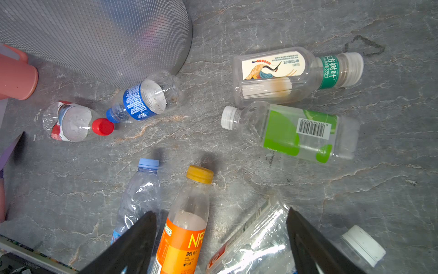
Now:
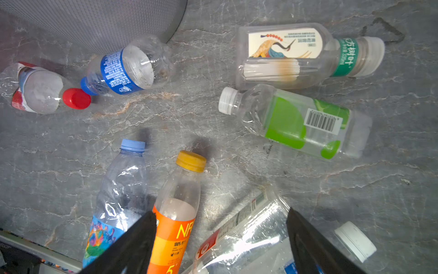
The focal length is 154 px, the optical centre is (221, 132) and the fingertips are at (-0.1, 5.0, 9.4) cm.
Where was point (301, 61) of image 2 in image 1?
[291, 79]
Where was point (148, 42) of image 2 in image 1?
[161, 76]
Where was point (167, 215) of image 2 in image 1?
[179, 225]
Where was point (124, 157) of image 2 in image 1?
[141, 175]
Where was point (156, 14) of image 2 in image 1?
[167, 53]
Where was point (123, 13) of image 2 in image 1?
[139, 56]
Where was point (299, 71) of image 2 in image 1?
[291, 87]
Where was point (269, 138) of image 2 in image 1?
[268, 147]
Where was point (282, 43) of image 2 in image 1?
[270, 66]
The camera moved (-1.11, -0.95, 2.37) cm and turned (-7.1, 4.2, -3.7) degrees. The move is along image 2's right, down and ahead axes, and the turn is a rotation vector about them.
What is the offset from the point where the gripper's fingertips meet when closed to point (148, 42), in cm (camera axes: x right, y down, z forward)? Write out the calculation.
Same point in image 1: (161, 76)
Lens distortion: small
With the camera's turn undone = (161, 76) rotated by (7.1, -4.2, 3.7) degrees = (148, 46)
Disparity in y = 46 - 42 = 4 px, too small to triangulate
Depth by eye ≈ 20.0 cm
Right of the camera ≈ -9.5 cm
Down from the camera ≈ -10.9 cm
Offset = (right, down, depth) - fingertips = (-9.5, -10.9, 20.0) - (-0.1, 5.0, 9.4) = (-9.4, -15.9, 10.6) cm
Between the fingers? no
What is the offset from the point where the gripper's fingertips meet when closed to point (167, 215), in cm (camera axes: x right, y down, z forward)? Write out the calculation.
Same point in image 1: (179, 225)
Lens distortion: small
With the camera's turn undone = (179, 225) rotated by (7.1, -4.2, 3.7) degrees = (165, 199)
Disparity in y = 199 - 215 = -16 px
Pixels from centre = 199 - 132 = 67 px
Depth = (focal length * move down - pixels from centre * move ahead) / disparity = (154 * (-0.95) - 67 * 2.37) / (-16) = (-146.3 - 158.79) / (-16) = -305.09 / (-16) = 19.1 cm
Right of the camera ≈ -6.7 cm
Down from the camera ≈ 9.7 cm
Offset = (right, down, depth) - fingertips = (-6.7, 9.7, 19.1) - (-0.1, 5.0, 9.4) = (-6.6, 4.7, 9.7) cm
Between the fingers? no
